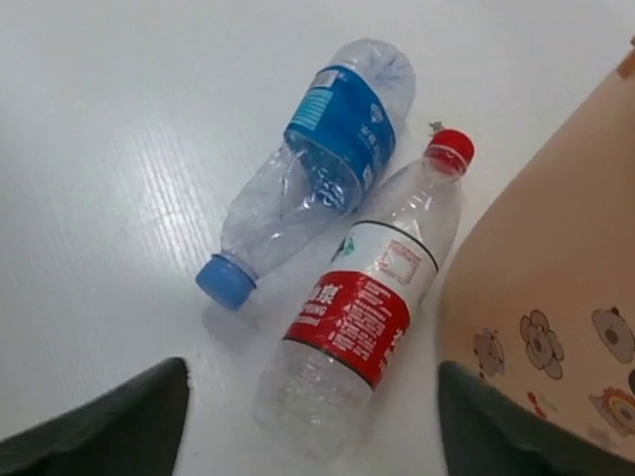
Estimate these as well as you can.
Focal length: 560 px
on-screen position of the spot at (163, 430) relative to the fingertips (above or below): below
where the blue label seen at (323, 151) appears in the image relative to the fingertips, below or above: above
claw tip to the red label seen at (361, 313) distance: 0.17 m
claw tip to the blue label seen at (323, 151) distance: 0.23 m
